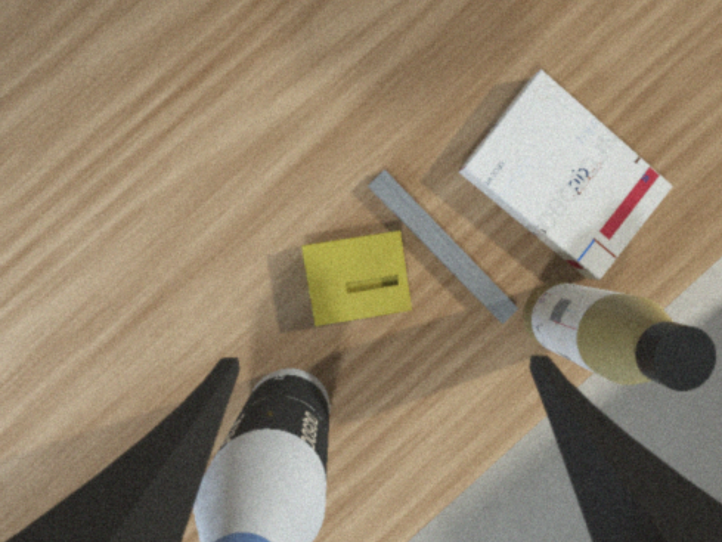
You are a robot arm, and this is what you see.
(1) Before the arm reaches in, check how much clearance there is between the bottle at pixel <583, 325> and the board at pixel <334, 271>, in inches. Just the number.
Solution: 3
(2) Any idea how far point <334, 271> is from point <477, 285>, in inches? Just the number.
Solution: 4
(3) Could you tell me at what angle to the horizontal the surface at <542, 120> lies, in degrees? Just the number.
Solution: 0
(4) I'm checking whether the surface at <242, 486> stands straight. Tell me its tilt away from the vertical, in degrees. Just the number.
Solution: 23
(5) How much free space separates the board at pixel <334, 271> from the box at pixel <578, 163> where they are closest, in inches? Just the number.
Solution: 2
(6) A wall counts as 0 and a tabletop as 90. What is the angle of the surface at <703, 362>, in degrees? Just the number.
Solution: 90
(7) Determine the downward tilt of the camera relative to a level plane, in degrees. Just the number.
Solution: 85
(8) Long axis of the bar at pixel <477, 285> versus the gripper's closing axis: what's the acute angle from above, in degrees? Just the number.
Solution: 46
